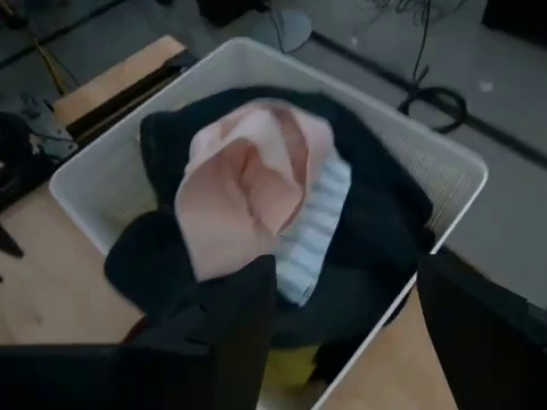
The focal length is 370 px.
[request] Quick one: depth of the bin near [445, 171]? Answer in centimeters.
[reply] 38.0
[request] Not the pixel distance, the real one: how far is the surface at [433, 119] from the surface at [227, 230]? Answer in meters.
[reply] 1.569
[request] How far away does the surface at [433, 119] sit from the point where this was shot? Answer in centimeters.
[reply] 158.8
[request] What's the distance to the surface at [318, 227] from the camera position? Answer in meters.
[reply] 0.323
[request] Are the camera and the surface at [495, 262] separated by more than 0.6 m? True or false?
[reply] True
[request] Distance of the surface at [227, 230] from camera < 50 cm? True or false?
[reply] True
